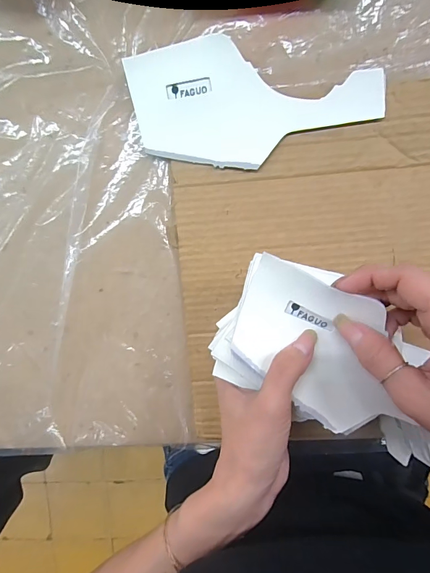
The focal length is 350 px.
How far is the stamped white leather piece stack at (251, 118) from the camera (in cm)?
27.8
